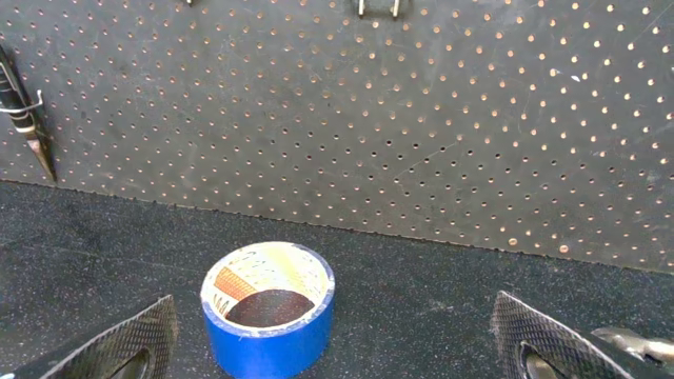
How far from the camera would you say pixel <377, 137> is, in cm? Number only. 32.3
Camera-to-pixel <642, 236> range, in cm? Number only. 33.3
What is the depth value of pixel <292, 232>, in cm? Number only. 36.8
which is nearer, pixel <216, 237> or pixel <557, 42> pixel <557, 42>
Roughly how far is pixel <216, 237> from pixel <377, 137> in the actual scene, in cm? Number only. 19.2
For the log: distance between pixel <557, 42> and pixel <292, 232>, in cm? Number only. 29.1
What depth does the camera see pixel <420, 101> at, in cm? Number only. 30.2
